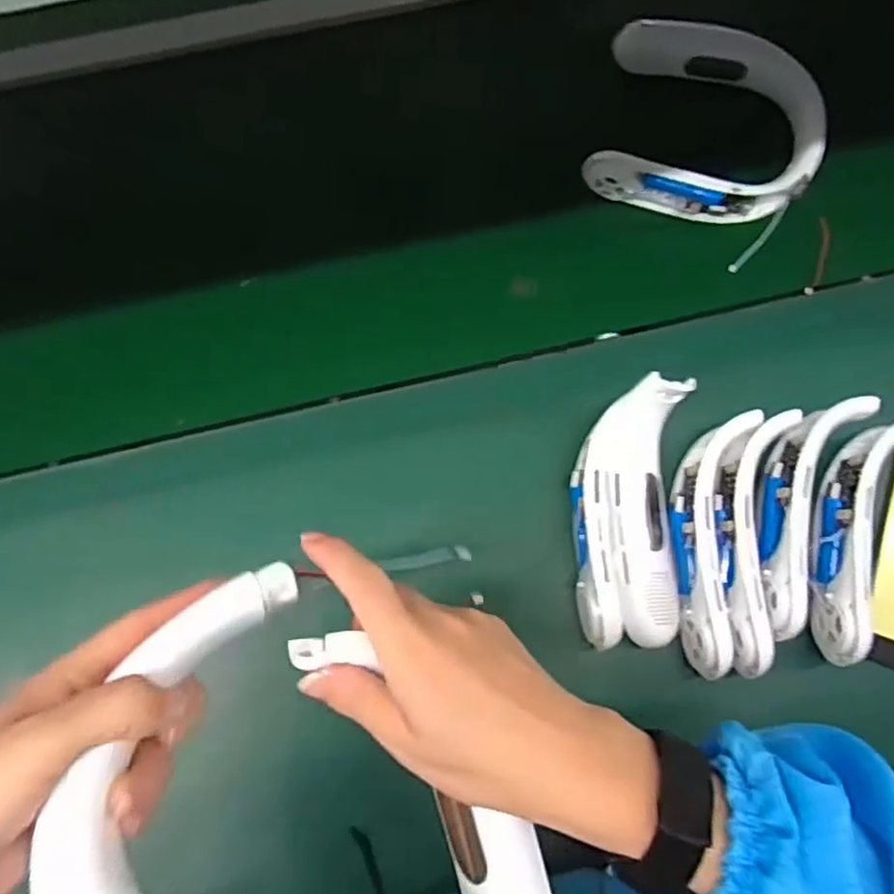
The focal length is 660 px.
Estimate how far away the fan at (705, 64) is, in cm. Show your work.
Edges: (583, 162), (822, 161)
Real span ≈ 22.4 cm
Apparent span = √((822 - 583)² + (162 - 161)²) = 239 px
Distance = focal length · real span / apparent span = 660 · 22.4 / 239 = 61.9 cm
